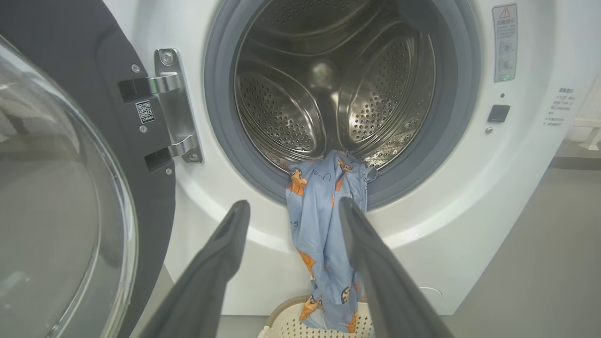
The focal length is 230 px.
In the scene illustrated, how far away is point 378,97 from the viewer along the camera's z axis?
0.634 m

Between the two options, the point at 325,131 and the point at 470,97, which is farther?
the point at 325,131

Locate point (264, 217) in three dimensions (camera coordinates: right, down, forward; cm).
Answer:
(-5.6, 6.1, 37.5)

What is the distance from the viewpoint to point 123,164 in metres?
0.217

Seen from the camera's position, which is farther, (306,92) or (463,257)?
(306,92)

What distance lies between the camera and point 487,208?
0.324 meters

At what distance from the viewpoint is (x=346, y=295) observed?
0.338 m

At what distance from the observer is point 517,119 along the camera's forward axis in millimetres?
267

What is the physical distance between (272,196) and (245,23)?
8.88 inches

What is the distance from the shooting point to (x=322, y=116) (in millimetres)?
652

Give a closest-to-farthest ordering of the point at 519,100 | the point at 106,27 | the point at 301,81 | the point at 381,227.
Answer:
1. the point at 106,27
2. the point at 519,100
3. the point at 381,227
4. the point at 301,81

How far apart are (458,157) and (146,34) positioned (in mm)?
412

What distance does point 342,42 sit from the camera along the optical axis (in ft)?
1.861

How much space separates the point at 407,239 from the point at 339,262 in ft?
0.410

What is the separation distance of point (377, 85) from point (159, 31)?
529mm

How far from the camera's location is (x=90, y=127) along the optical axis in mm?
184

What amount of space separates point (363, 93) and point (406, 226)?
410 mm

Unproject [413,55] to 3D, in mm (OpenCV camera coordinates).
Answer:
(295, -318, 581)

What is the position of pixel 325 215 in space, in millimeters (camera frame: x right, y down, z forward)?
(38, 52, 329)

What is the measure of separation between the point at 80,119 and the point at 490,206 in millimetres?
478

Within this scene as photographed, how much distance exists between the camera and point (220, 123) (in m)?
0.306

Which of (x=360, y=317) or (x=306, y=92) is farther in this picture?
(x=306, y=92)

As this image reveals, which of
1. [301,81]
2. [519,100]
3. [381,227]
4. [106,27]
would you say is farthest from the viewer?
[301,81]
